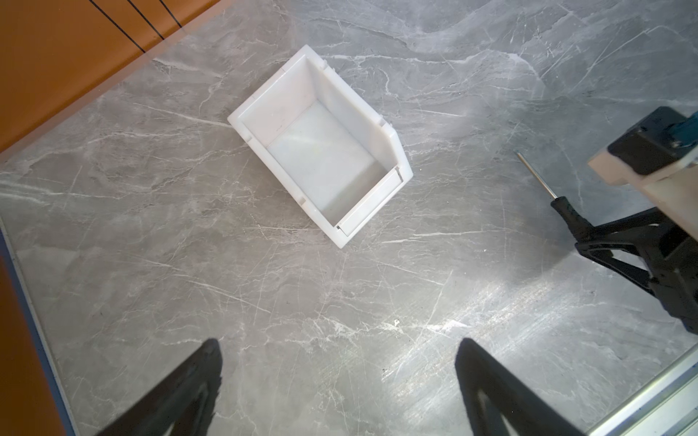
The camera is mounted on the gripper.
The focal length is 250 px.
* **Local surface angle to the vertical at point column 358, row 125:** 0 deg
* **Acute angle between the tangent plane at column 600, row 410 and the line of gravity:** 90 deg
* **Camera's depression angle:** 81 deg
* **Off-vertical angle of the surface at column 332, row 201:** 89 deg
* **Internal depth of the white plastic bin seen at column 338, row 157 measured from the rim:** 3 in
